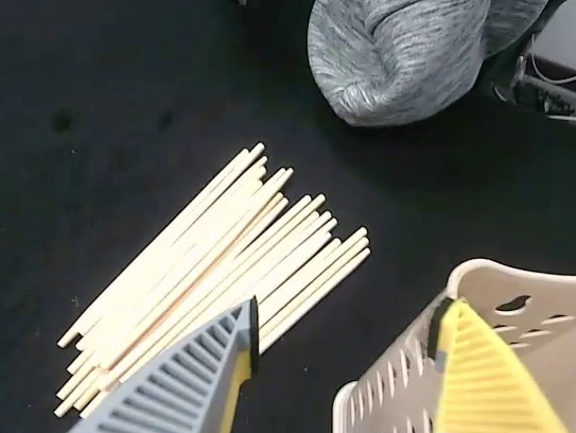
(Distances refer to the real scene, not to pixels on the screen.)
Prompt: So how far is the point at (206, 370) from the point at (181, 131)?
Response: approx. 32 centimeters

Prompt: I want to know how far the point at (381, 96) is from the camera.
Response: approx. 37 centimeters

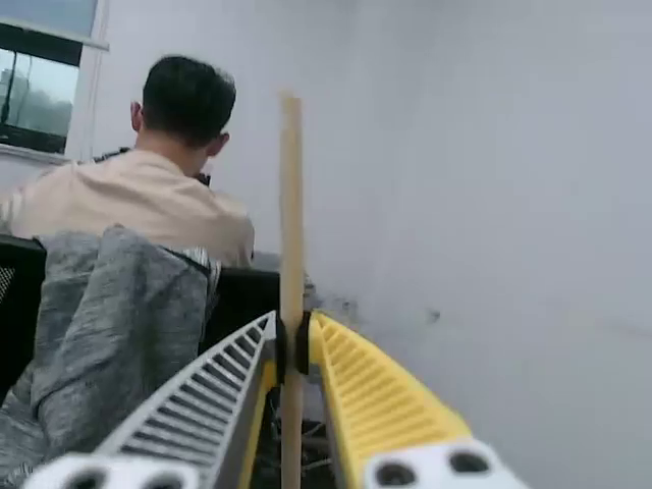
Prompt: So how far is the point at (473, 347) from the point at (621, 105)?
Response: approx. 66 centimeters

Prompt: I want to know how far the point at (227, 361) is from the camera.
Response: approx. 11 centimeters

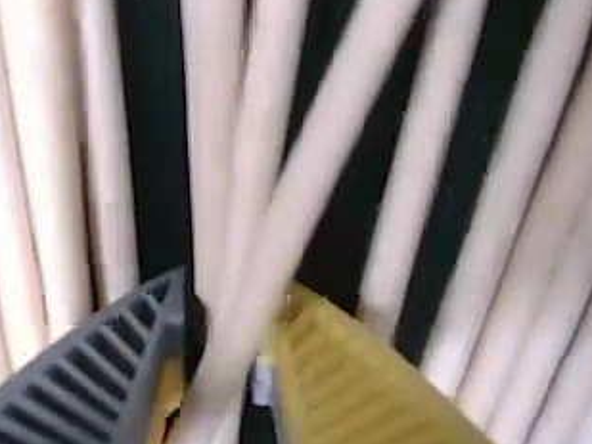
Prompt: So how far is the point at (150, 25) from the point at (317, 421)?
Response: approx. 6 centimeters

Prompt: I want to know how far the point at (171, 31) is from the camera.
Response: approx. 12 centimeters

